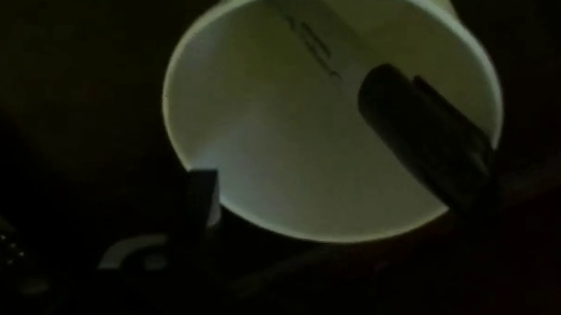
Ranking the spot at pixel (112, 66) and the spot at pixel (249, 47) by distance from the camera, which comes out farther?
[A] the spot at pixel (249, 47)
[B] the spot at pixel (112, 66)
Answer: B
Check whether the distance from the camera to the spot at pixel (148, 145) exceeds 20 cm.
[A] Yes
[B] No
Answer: A
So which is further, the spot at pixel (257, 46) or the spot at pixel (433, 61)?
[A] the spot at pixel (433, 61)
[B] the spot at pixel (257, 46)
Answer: B
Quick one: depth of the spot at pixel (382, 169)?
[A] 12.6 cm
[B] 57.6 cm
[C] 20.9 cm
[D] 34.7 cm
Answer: C
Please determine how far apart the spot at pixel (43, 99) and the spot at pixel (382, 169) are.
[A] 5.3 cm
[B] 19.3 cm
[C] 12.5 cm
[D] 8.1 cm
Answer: B
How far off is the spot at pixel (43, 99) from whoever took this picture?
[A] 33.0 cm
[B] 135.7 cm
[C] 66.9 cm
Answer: A
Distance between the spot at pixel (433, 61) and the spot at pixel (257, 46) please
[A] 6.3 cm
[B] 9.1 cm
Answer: A
